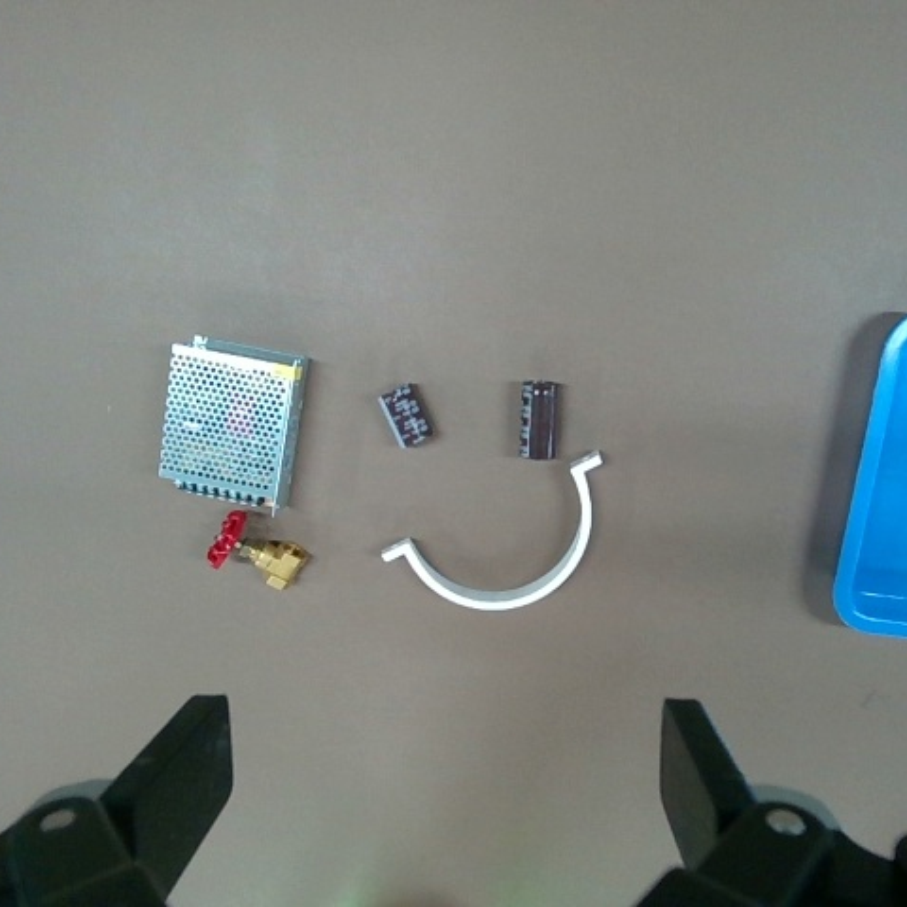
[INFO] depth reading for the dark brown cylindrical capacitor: 58 centimetres
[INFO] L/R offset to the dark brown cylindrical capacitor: right by 5 centimetres
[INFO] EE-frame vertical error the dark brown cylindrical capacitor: up by 7 centimetres
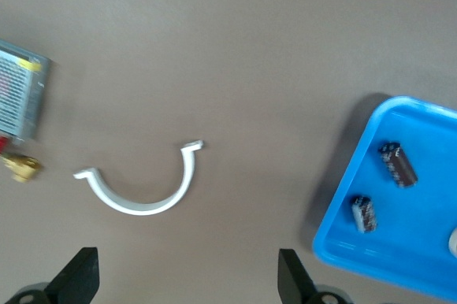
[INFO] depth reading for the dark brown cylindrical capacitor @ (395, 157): 41 centimetres
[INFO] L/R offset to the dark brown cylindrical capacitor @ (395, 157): right by 26 centimetres
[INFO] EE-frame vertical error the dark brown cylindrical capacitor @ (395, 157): up by 3 centimetres
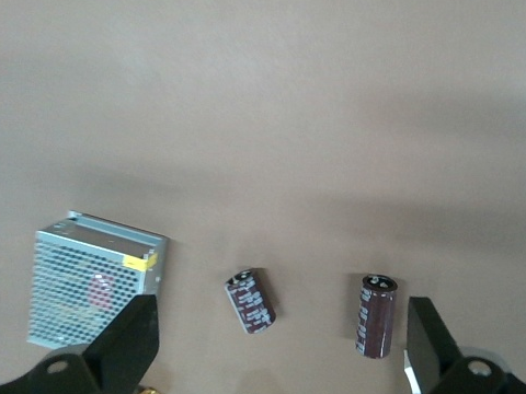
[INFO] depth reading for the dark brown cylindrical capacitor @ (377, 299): 34 centimetres
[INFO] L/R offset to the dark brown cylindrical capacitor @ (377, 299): right by 7 centimetres
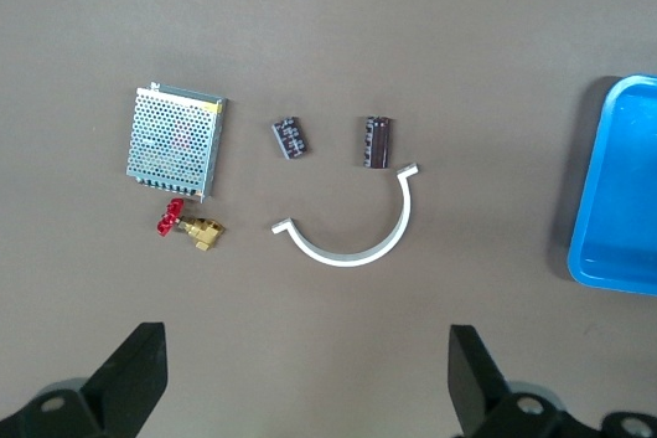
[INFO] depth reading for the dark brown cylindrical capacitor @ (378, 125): 58 centimetres
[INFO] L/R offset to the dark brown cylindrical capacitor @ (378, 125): right by 6 centimetres
